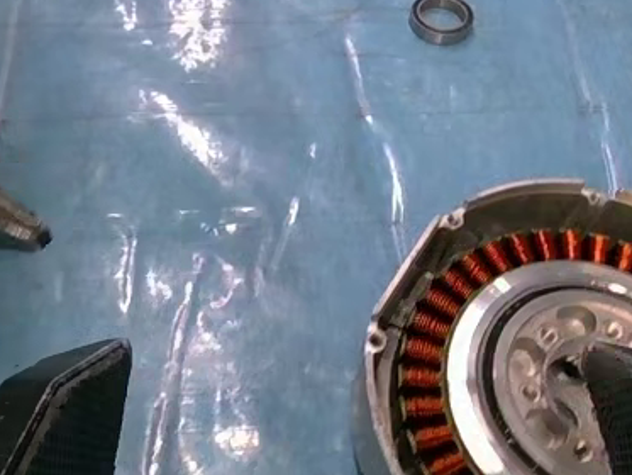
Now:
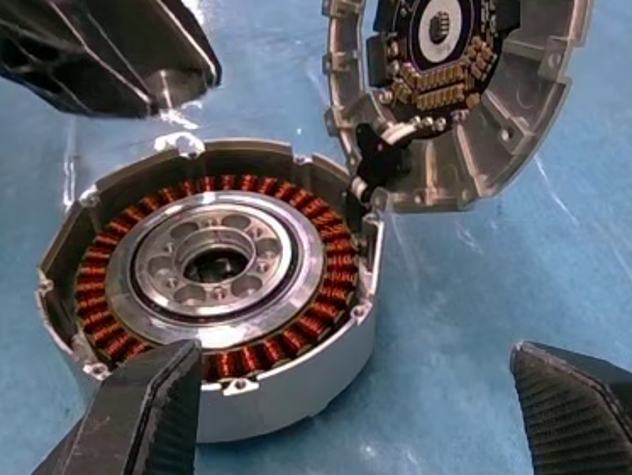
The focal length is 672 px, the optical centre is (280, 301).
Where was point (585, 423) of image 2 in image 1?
on the gripper
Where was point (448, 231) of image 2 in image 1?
hidden
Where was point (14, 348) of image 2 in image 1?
out of view
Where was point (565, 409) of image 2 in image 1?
on the gripper
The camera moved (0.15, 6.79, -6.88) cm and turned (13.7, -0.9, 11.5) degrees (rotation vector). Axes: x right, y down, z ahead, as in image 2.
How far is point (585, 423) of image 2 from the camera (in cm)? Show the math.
In image 1: it moves with the camera, so can't triangulate
Estimated depth ≈ 8.3 cm
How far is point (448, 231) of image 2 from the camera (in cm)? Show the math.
In image 1: hidden, so can't triangulate
Estimated depth ≈ 22.3 cm
